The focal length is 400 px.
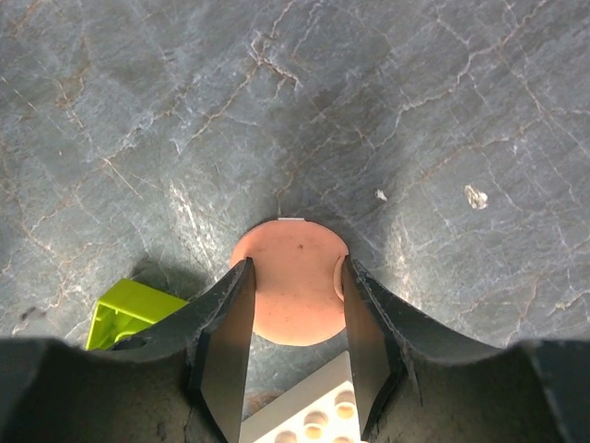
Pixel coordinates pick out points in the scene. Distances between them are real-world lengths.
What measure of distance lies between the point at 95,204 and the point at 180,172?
0.122ft

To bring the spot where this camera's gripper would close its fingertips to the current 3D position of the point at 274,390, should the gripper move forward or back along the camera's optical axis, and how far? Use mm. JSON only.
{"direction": "forward", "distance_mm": 26}

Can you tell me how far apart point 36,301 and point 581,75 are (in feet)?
0.74

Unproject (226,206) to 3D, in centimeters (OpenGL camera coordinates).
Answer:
(-2.6, 0.6, -15.1)

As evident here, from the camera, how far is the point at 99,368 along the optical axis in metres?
0.04

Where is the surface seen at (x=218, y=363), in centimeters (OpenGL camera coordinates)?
(-1.6, -2.9, -8.1)

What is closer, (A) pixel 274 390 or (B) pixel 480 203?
(B) pixel 480 203

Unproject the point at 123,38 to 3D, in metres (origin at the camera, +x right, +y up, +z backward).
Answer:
(-0.058, 0.062, -0.136)

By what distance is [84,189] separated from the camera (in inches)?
6.06

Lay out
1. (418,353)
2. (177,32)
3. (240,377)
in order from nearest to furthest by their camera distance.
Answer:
(418,353)
(240,377)
(177,32)

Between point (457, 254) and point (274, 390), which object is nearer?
point (457, 254)

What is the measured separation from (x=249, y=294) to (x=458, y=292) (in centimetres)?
8.4

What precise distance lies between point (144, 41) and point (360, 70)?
0.07 metres

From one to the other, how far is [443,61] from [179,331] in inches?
4.53

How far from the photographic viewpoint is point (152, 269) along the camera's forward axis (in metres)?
0.16

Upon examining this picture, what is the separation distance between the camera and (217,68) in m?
0.14

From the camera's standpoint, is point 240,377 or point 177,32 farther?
point 177,32

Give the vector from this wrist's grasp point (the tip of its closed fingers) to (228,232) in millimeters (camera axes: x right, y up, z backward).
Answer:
(-27, 13, -5)

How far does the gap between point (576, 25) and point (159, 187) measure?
0.15m

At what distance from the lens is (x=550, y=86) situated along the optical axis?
129mm

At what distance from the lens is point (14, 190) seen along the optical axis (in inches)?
6.16

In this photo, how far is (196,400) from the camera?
6.6cm

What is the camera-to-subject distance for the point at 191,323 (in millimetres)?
87

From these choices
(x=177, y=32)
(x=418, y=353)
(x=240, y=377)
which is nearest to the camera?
(x=418, y=353)

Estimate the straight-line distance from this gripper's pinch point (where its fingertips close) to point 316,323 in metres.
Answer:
0.02

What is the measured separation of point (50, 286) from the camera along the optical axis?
0.17 meters

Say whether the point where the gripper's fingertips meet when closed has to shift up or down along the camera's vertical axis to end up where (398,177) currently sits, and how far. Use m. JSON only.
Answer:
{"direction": "up", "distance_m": 0.033}
